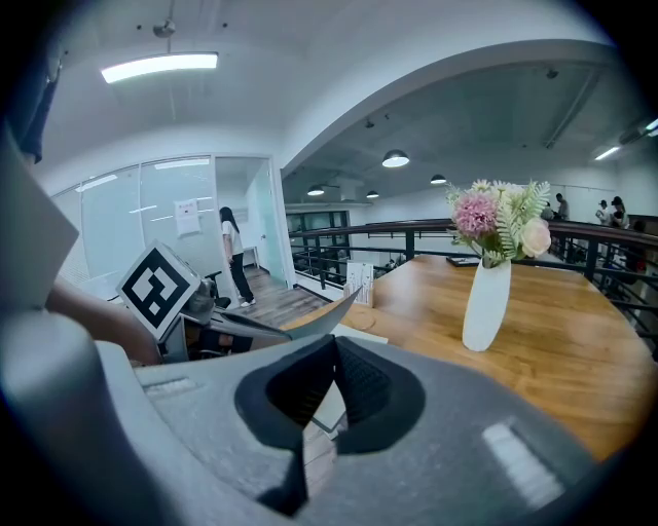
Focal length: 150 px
Point x=421, y=176 is more remote from the camera than point x=283, y=247 by six feet.
Behind point x=304, y=318, at a greater camera distance, sits point x=272, y=138, by six feet.
distance from point x=283, y=247 to point x=313, y=224 is roughly ten feet
Between point x=421, y=176 and point x=304, y=318, the distance is twenty feet.
